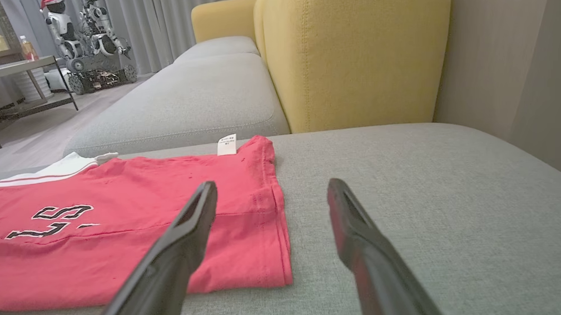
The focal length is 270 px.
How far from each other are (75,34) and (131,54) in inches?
23.94

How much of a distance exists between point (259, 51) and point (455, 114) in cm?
143.0

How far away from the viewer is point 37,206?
30.6 centimetres

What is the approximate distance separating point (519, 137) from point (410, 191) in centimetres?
32.7

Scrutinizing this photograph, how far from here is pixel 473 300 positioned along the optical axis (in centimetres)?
18.3

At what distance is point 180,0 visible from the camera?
322.6cm

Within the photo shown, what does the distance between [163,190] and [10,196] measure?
228mm

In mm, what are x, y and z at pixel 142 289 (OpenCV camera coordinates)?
(-33, 31, 62)

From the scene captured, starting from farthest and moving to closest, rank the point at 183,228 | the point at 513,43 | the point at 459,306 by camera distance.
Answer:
the point at 513,43
the point at 459,306
the point at 183,228

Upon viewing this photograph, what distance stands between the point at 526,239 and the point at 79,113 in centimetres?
268.2

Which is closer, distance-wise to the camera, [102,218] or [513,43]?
[102,218]

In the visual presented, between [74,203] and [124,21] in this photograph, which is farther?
[124,21]

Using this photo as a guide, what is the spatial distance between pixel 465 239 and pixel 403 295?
0.683 feet

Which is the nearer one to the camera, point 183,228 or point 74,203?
point 183,228

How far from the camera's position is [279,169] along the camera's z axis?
346 mm

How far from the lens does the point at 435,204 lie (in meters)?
0.267

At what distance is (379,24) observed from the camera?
507 millimetres

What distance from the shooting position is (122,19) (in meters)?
3.215

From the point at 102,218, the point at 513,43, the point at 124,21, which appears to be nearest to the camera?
the point at 102,218

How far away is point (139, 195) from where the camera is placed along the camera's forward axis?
308 mm

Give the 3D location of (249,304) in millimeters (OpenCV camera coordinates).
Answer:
(-22, 105, 191)

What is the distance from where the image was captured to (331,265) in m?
0.213

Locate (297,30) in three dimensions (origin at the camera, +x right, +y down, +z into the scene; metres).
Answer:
(0.033, -0.243, 0.536)
